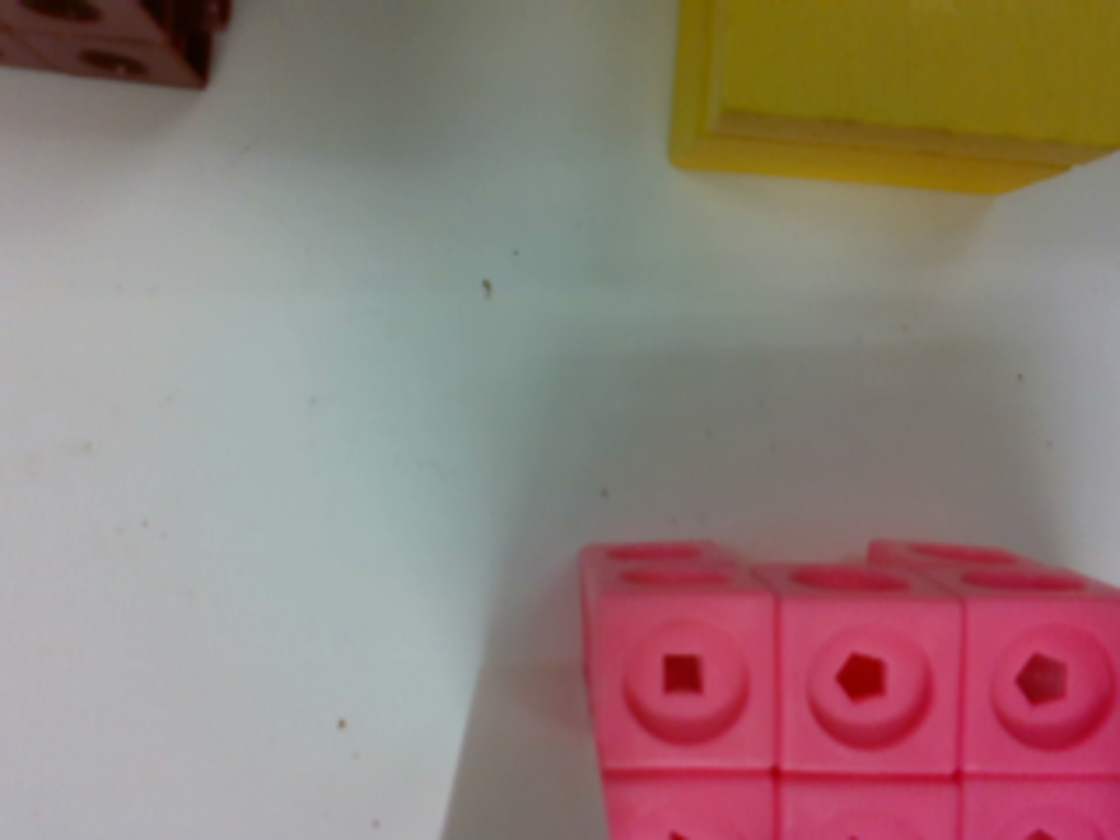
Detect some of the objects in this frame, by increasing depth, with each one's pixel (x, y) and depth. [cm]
pink interlocking cube block: [642, 806], 11.3 cm
pink interlocking cube block: [680, 649], 11.4 cm
pink interlocking cube block: [1041, 645], 11.6 cm
pink interlocking cube block: [869, 659], 11.6 cm
yellow block: [971, 96], 12.5 cm
pink interlocking cube block: [12, 50], 13.6 cm
pink interlocking cube block: [187, 64], 13.6 cm
pink interlocking cube block: [883, 551], 14.8 cm

